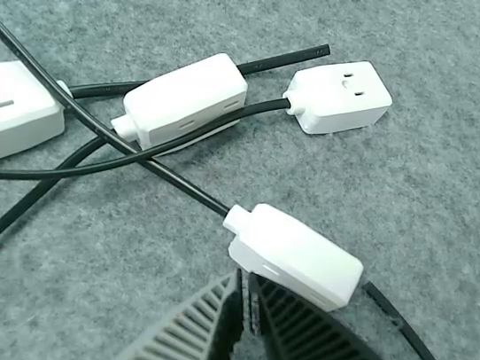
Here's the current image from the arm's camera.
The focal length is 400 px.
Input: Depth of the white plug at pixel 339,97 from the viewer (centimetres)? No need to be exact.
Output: 20 cm.
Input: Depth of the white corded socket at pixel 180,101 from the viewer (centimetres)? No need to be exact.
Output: 16 cm.
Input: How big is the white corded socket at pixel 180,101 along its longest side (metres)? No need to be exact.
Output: 0.06 m.
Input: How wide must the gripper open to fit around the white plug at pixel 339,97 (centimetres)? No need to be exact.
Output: 3 cm.
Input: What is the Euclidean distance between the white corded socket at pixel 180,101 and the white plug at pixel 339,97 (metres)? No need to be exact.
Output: 0.08 m.
